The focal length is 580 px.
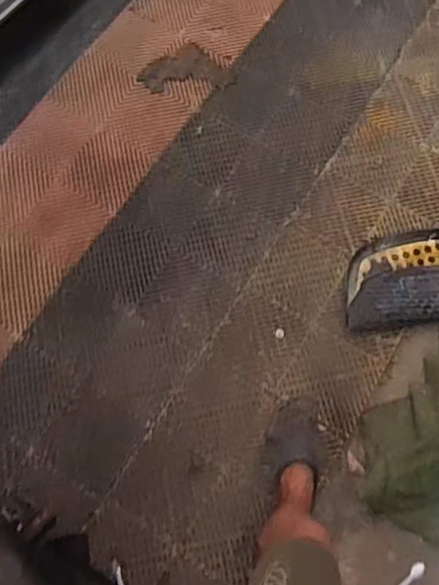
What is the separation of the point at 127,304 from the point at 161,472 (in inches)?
16.51

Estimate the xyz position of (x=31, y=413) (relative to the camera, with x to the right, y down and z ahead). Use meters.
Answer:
(-0.456, 0.294, 1.416)

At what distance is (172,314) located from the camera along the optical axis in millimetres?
1472

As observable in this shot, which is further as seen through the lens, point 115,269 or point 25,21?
point 25,21

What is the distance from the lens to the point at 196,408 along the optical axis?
1397 mm

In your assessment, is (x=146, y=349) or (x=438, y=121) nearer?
(x=146, y=349)

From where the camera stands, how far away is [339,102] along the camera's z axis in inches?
66.07

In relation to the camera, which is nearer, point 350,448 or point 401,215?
point 350,448

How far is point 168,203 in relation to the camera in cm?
159.3

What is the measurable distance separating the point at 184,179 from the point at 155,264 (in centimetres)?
27.0

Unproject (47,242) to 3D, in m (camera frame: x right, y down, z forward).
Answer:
(-0.470, -0.136, 1.583)

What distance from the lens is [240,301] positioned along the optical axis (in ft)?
4.877

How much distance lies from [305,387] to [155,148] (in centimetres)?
79.5

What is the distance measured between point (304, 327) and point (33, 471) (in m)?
0.735

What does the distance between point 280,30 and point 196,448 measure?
1.292 metres

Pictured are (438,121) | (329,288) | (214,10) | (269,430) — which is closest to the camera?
(269,430)

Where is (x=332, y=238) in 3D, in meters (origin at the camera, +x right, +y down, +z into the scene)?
(0.301, -0.143, 1.535)

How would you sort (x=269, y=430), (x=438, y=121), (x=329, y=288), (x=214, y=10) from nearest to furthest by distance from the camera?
(x=269, y=430), (x=329, y=288), (x=438, y=121), (x=214, y=10)

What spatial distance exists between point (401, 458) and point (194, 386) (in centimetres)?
50.4

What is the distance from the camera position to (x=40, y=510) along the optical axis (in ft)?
4.297

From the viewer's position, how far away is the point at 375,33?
5.849 feet

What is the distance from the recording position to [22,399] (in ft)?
4.714

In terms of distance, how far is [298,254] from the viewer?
5.018 feet
